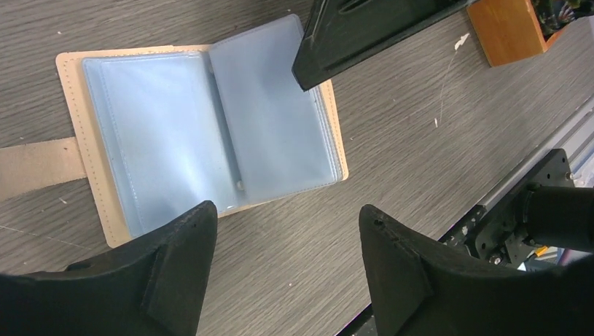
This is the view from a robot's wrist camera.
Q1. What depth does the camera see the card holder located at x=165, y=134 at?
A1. Around 17.4 cm.

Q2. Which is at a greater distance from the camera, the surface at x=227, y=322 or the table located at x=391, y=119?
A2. The table located at x=391, y=119.

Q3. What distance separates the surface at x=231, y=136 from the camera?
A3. Its depth is about 19.0 cm.

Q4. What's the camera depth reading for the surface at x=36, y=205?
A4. Roughly 15.1 cm from the viewpoint.

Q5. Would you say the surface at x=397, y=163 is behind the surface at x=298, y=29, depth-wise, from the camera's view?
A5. yes

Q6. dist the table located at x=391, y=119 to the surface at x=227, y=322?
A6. The distance is about 19.6 cm.

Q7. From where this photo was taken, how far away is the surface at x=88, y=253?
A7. Estimated at 16.1 cm.

